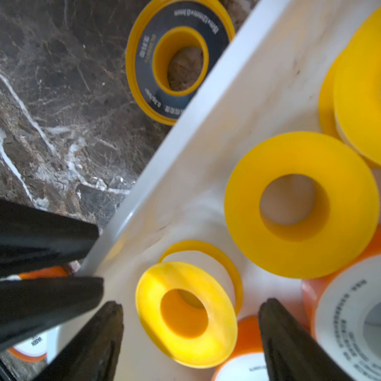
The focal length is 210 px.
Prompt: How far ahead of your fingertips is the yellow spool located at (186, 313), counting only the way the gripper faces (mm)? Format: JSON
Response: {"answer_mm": 17}

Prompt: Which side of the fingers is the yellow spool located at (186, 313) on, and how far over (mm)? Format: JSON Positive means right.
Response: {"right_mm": -3}

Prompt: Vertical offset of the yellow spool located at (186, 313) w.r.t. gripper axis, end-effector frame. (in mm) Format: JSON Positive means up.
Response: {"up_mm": -25}

